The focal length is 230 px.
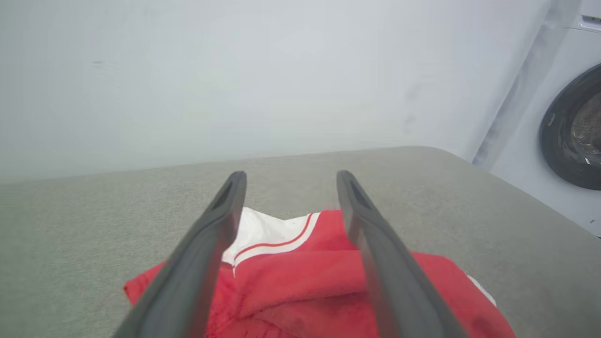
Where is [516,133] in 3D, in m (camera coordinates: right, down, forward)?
(1.024, -0.129, 1.034)

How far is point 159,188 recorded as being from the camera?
0.35 metres

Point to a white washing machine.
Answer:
(564, 136)

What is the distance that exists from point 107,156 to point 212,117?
25.1cm

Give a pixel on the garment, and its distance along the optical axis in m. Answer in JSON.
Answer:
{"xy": [301, 277], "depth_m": 0.182}

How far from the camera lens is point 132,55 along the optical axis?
17.61 inches

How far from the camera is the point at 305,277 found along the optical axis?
182 mm

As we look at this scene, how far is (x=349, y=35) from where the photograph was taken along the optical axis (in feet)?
1.90

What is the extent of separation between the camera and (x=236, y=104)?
55.9cm

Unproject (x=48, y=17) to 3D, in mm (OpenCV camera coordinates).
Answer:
(-445, -256, 377)

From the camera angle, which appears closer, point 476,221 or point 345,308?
point 345,308

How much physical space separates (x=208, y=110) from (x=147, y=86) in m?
0.13

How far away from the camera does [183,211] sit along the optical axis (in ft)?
1.00

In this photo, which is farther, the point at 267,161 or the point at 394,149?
the point at 394,149

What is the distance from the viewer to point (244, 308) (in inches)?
6.90

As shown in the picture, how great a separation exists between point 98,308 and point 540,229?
595 millimetres

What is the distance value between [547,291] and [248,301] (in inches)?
14.17

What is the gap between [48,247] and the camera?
9.21 inches

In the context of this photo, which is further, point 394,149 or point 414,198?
point 394,149
